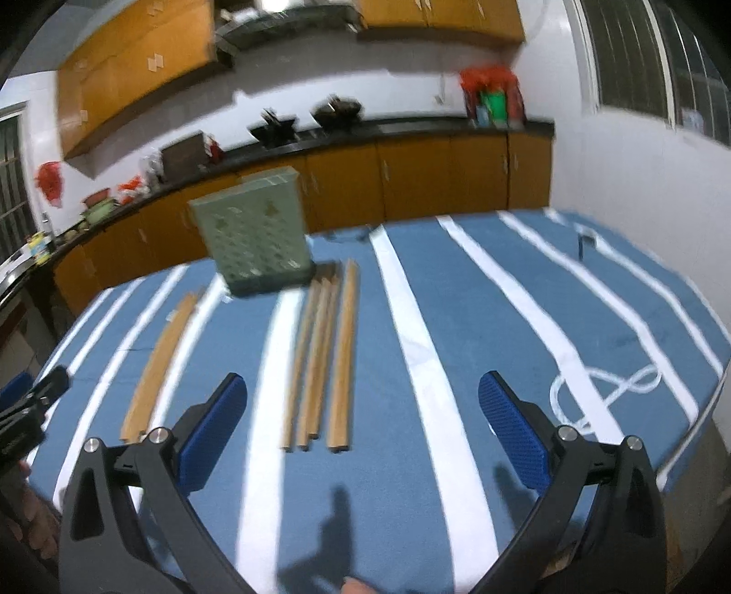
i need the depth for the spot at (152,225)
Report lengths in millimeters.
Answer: 1361 millimeters
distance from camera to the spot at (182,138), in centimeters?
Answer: 155.2 centimeters
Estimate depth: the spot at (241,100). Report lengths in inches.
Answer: 58.9 inches
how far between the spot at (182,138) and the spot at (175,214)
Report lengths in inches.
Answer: 31.0 inches
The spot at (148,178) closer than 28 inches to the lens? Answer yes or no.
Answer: No
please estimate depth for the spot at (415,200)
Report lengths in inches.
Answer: 59.6 inches
